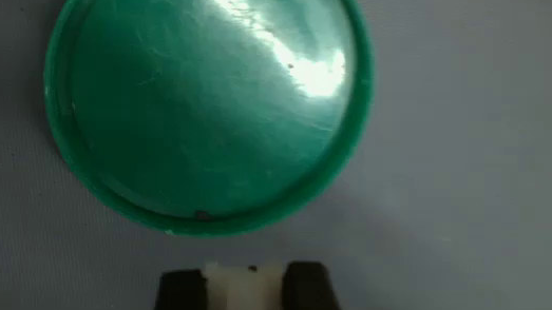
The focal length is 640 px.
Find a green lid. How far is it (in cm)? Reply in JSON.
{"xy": [208, 60], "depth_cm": 17.7}
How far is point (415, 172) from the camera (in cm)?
19.5
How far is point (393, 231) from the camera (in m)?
0.20
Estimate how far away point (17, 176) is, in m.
0.18
